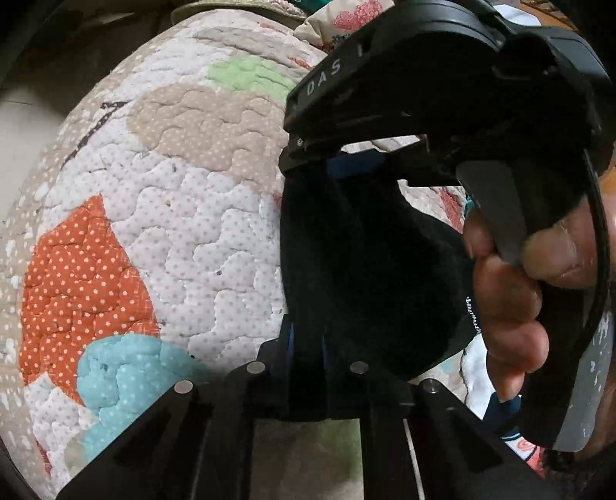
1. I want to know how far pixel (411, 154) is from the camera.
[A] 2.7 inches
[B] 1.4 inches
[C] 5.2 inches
[C] 5.2 inches
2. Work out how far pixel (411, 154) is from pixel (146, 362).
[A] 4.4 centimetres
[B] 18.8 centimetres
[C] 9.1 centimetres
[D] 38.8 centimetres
[B] 18.8 centimetres
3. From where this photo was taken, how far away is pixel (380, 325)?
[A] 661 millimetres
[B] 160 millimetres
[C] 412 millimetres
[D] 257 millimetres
[B] 160 millimetres
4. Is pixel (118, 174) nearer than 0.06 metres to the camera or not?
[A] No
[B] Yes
[A] No
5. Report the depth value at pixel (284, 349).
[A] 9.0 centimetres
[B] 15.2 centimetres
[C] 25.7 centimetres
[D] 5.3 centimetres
[A] 9.0 centimetres
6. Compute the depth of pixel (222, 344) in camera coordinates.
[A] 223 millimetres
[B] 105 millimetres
[B] 105 millimetres
